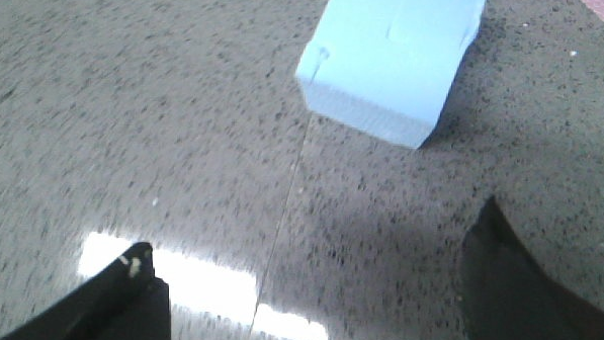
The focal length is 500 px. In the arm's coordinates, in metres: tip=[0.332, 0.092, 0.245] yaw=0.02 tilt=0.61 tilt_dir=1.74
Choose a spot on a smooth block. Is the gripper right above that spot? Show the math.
Smooth block: at (399, 24)
Spot straight below the gripper: (339, 268)
Error right in the picture ≈ 0.031 m
Error up in the picture ≈ 0.095 m
Picture right, in the arm's axes = (cos(yaw), sin(yaw)) = (cos(0.02), sin(0.02)) = (1.000, 0.020)
Picture up, in the arm's axes = (-sin(yaw), cos(yaw)) = (-0.020, 1.000)
Move = error right × picture right + error up × picture up = 0.031 × (1.000, 0.020) + 0.095 × (-0.020, 1.000) = (0.029, 0.096) m
New position = tip + move = (0.332, 0.092) + (0.029, 0.096) = (0.361, 0.188) m
Length of the move = √(0.029² + 0.096²) = 0.100 m
Lined up (within 0.02 m)? 0.100 ≥ 0.02, so no
